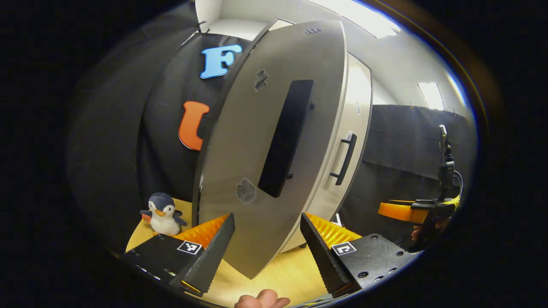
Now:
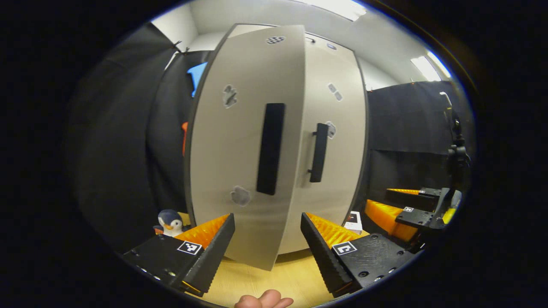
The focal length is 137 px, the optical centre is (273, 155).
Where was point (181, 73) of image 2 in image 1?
[195, 52]
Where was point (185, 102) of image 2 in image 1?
[192, 80]
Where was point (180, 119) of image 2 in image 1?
[183, 96]
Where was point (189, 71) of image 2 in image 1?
[204, 51]
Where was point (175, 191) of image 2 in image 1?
[162, 172]
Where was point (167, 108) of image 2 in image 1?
[172, 84]
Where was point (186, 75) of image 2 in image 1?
[200, 55]
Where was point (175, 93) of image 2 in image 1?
[185, 70]
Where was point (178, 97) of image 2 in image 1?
[186, 74]
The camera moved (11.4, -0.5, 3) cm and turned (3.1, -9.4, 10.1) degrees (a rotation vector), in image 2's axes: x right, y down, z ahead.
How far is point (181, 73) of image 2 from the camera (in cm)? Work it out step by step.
Same point in image 1: (195, 52)
Lens distortion: too large to triangulate
Depth by eye ≈ 68.4 cm
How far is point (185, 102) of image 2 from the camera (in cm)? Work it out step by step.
Same point in image 1: (192, 80)
Lens distortion: too large to triangulate
Depth by eye ≈ 75.7 cm
